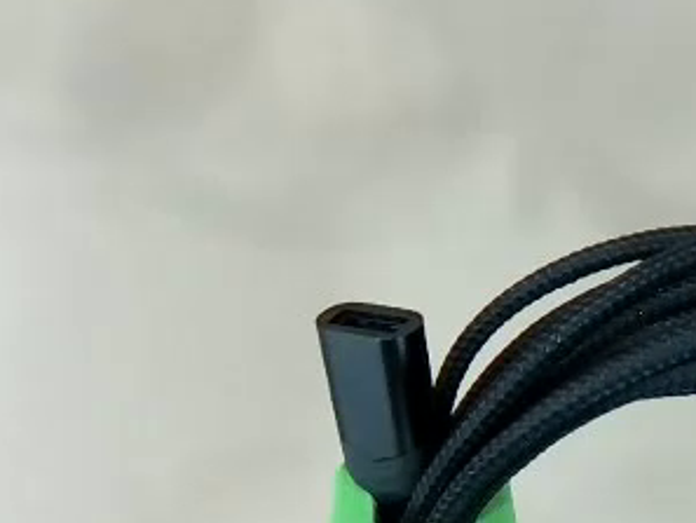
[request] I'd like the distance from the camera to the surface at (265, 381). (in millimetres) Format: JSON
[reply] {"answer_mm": 342}
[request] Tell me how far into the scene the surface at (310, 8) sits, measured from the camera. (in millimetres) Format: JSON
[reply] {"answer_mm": 294}
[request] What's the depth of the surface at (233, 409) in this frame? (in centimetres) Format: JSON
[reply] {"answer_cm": 34.9}
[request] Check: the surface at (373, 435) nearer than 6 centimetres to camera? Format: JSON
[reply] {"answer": false}
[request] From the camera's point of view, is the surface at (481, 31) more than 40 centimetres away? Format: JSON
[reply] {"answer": false}
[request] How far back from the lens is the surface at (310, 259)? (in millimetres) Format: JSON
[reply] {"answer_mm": 322}
